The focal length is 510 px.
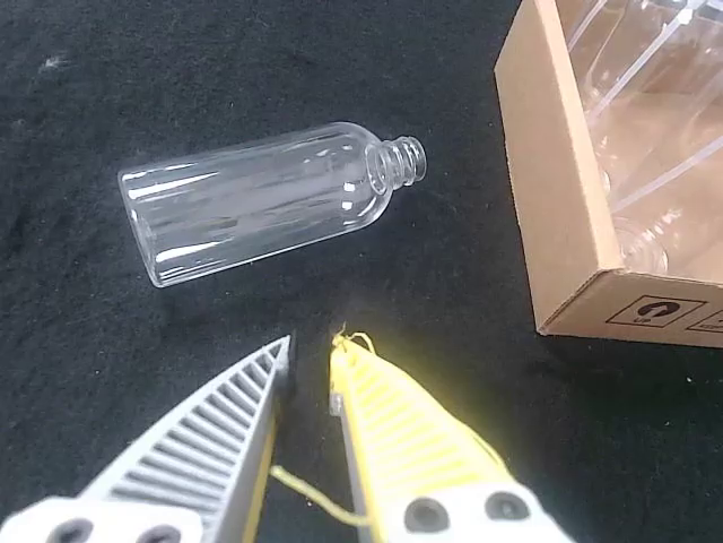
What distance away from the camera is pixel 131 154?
228mm

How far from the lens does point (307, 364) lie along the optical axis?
18.9 centimetres

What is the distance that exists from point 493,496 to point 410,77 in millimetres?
233

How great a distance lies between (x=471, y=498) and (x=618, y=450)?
0.445ft

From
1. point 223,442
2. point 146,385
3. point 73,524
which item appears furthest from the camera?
point 146,385

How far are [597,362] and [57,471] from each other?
195 millimetres

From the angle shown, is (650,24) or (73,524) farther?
(650,24)

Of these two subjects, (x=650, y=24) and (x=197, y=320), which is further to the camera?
(x=650, y=24)

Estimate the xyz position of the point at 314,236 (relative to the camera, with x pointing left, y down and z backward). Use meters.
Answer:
(0.014, -0.011, -0.201)

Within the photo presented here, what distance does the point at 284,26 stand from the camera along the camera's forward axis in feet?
0.921

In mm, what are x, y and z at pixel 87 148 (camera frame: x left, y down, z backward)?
(116, -51, -227)

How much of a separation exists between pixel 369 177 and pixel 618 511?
5.78 inches

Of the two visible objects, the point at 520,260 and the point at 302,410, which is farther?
the point at 520,260

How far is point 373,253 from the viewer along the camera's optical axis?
215mm

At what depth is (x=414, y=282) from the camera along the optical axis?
210 millimetres

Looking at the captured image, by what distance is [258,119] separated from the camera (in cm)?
24.5

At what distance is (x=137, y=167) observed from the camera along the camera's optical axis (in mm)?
225

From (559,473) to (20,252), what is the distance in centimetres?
21.6

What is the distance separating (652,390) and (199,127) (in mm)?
221

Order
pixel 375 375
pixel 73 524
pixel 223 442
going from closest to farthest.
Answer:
pixel 73 524 → pixel 223 442 → pixel 375 375

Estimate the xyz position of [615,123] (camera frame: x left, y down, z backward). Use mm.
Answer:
(-136, -72, -265)

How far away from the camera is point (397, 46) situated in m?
0.281

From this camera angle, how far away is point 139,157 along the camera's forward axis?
0.227m
